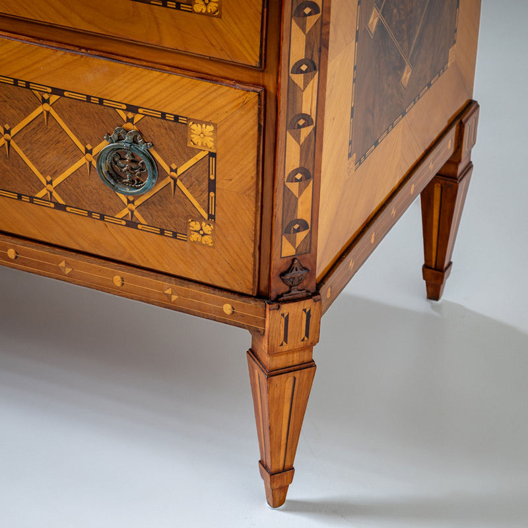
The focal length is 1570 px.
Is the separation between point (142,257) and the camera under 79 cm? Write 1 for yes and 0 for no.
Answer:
0
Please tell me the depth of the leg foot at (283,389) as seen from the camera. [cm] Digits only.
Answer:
187
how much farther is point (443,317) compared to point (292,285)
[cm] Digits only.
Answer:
58
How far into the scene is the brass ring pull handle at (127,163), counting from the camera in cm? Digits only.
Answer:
179
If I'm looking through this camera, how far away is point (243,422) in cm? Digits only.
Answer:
212
